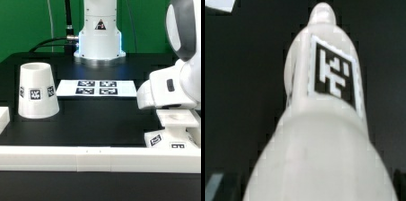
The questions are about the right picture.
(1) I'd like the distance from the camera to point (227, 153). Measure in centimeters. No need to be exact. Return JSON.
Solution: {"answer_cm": 11}
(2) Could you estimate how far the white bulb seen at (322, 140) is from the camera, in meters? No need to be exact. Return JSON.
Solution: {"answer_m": 0.05}
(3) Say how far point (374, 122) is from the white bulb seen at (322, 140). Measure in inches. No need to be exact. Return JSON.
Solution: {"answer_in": 3}
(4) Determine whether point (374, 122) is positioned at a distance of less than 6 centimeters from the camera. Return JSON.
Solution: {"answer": false}
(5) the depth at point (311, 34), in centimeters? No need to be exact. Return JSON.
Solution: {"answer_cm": 8}
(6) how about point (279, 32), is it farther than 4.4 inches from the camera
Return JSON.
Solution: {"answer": true}
